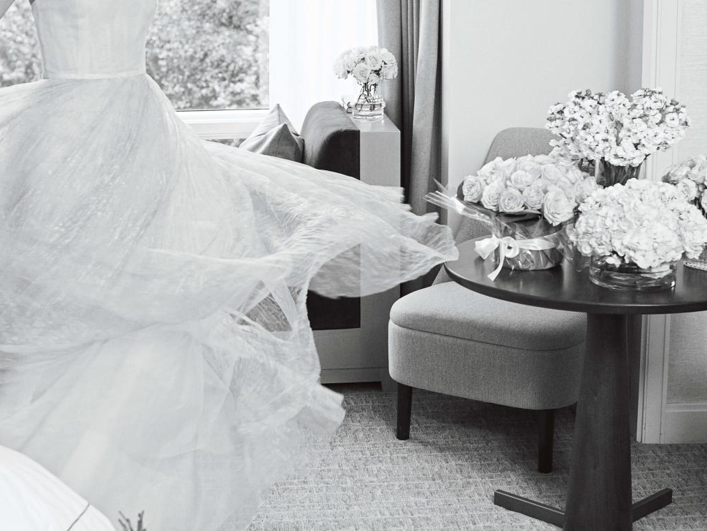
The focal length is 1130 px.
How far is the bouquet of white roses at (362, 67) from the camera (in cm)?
427.0
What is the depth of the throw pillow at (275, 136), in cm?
401.2
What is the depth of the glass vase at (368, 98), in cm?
430.9
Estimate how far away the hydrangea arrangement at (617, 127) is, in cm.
276.6
